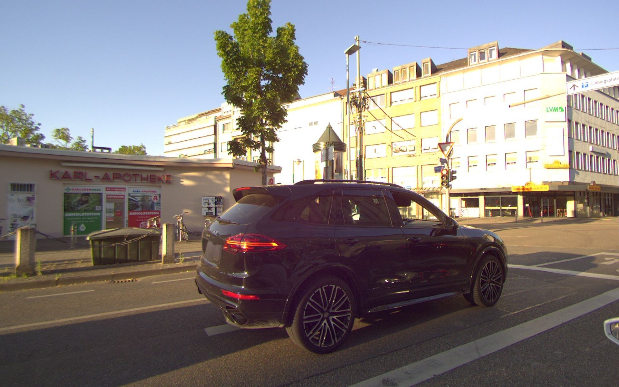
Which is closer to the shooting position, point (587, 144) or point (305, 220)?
point (305, 220)

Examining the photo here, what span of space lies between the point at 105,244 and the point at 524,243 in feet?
43.5

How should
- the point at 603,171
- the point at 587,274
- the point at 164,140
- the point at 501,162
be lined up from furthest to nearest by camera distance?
the point at 164,140 > the point at 603,171 > the point at 501,162 > the point at 587,274

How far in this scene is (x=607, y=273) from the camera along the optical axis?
654 centimetres

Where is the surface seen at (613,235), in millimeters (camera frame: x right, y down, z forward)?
(12865, 1610, 13533)

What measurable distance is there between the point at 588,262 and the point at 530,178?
2949cm

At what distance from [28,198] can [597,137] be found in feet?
172

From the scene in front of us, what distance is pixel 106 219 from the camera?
53.0 feet

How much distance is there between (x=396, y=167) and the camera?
40.6 m

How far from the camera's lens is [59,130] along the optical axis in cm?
3480

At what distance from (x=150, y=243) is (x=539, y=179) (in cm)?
3616

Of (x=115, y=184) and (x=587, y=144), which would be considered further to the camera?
(x=587, y=144)

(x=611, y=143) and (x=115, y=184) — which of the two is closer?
(x=115, y=184)

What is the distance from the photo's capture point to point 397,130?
1592 inches

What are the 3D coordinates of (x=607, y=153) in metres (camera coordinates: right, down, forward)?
(36.14, -4.90, 38.81)

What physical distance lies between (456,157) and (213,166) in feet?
95.3

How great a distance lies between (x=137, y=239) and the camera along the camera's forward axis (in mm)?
8502

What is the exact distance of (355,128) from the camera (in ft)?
59.7

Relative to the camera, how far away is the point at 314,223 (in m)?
3.11

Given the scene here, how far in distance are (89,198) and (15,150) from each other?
11.0 ft

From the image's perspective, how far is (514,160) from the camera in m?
33.3

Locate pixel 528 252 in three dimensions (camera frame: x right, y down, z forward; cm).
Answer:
(639, 160, 936)

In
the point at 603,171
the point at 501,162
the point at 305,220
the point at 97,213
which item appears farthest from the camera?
the point at 603,171
